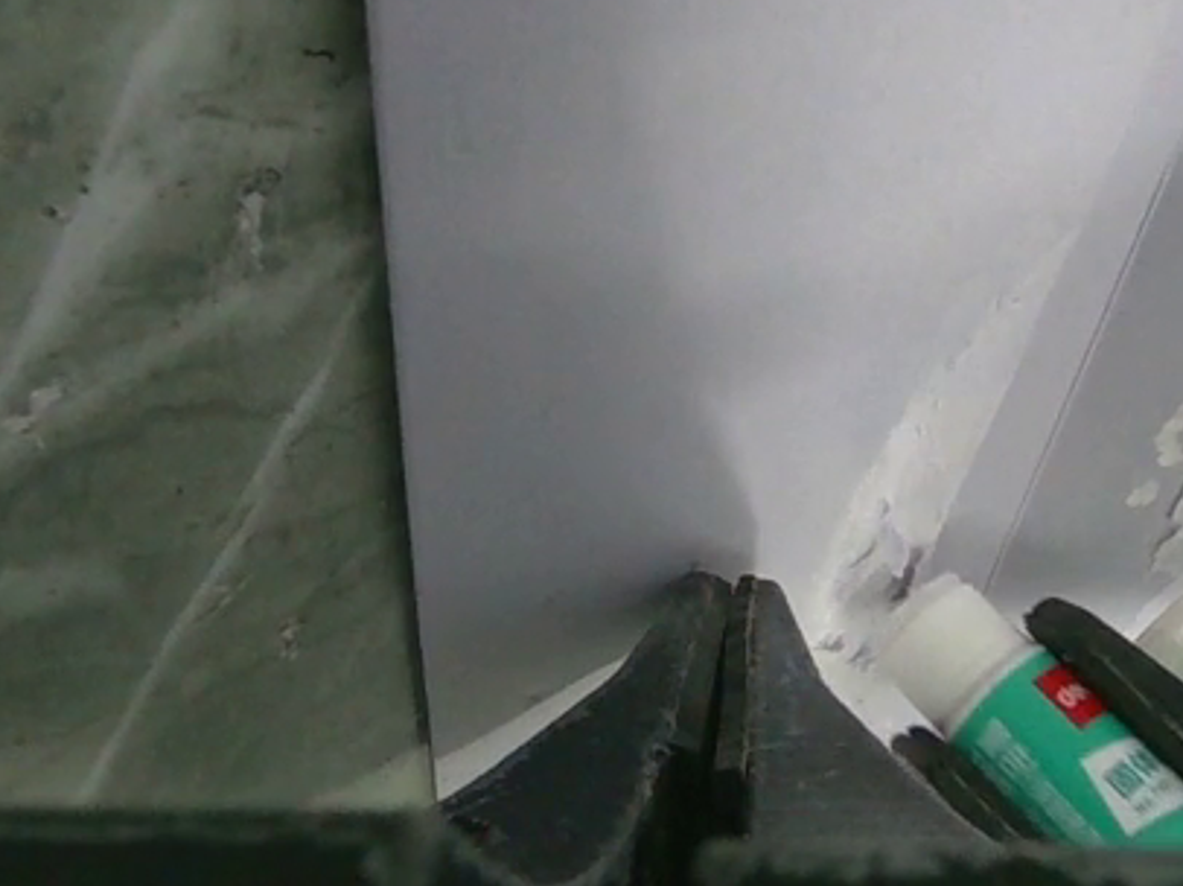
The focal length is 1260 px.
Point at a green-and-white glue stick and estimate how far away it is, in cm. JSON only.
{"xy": [997, 692], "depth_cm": 16.6}
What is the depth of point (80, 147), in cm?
6.7
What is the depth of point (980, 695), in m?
0.167
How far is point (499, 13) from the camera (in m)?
0.079
